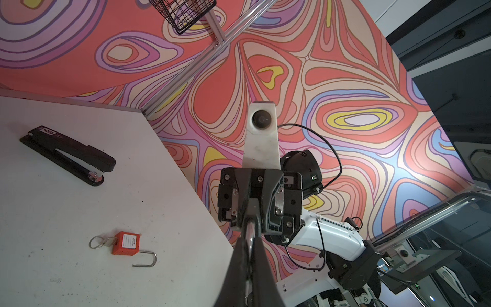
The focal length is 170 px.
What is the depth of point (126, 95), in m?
0.648
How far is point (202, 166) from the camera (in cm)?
79.9
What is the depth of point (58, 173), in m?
0.360
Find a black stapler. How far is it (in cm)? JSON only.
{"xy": [80, 159], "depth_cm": 37.3}
